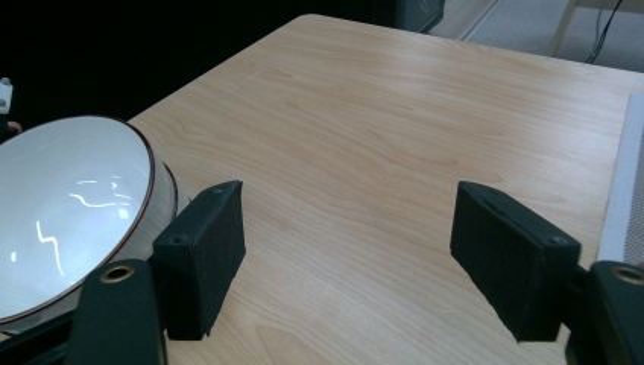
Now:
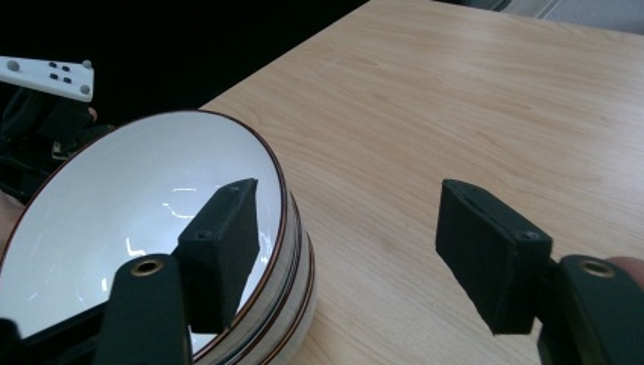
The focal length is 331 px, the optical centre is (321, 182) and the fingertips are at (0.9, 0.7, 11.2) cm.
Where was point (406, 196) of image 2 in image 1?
[303, 186]
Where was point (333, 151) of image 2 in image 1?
[246, 152]
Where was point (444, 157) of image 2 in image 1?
[338, 152]
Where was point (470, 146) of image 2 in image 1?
[360, 142]
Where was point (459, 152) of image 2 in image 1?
[350, 147]
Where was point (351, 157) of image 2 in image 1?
[261, 156]
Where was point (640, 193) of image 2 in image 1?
[481, 172]
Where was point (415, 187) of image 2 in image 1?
[311, 178]
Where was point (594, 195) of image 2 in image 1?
[449, 175]
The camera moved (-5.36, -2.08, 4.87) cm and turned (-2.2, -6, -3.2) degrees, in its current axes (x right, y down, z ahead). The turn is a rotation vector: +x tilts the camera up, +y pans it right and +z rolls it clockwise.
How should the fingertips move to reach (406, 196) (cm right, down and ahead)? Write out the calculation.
In image 1: (303, 186)
Lens distortion: small
Corrected for the turn = (303, 186) rotated by (2.2, 6, 3.2) degrees = (338, 173)
Disparity in x = 338 - 406 = -68 px
Pixels from centre = 338 - 321 = 17 px
Depth = (focal length * move right - pixels from centre * move ahead) / disparity = (331 * (-5.36) - 17 * 4.87) / (-68) = (-1774.16 - 82.79) / (-68) = -1856.95 / (-68) = 27.3 cm
Right of the camera = (x - centre x) * depth / focal length = (406 - 321) * 27.3 / 331 = 7.0 cm
Down from the camera = (y - centre y) * depth / focal length = (196 - 182) * 27.3 / 331 = 1.2 cm
From the fingertips = (right, down, depth) - fingertips = (7.0, 1.2, 27.3) - (0.9, 0.7, 11.2) = (6.1, 0.5, 16.1) cm
Would the fingertips close on that exact spot? no
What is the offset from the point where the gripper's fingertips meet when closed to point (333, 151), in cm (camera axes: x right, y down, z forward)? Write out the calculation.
In image 1: (246, 152)
Lens distortion: small
Corrected for the turn = (246, 152) rotated by (2.2, 6, 3.2) degrees = (284, 137)
Disparity in x = 284 - 333 = -49 px
Pixels from centre = 284 - 321 = -37 px
Depth = (focal length * move right - pixels from centre * move ahead) / disparity = (331 * (-5.36) - (-37) * 4.87) / (-49) = (-1774.16 - (-180.19)) / (-49) = -1593.97 / (-49) = 32.5 cm
Right of the camera = (x - centre x) * depth / focal length = (333 - 321) * 32.5 / 331 = 1.2 cm
Down from the camera = (y - centre y) * depth / focal length = (151 - 182) * 32.5 / 331 = -3.0 cm
From the fingertips = (right, down, depth) - fingertips = (1.2, -3.0, 32.5) - (0.9, 0.7, 11.2) = (0.3, -3.7, 21.3) cm
Would the fingertips close on that exact spot? no
